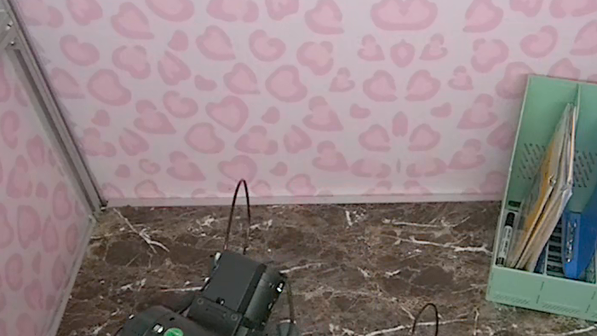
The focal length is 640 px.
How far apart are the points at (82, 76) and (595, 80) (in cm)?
86.2
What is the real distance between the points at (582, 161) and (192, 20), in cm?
70.2
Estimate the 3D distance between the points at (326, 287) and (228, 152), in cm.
32.3
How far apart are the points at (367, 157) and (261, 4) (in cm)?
34.3
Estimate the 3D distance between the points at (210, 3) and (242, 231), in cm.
40.8
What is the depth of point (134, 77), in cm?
107.2
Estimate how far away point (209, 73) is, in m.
1.072
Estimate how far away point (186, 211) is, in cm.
123.4
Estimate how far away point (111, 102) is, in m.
1.102
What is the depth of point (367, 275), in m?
1.129
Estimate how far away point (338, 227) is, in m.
1.207
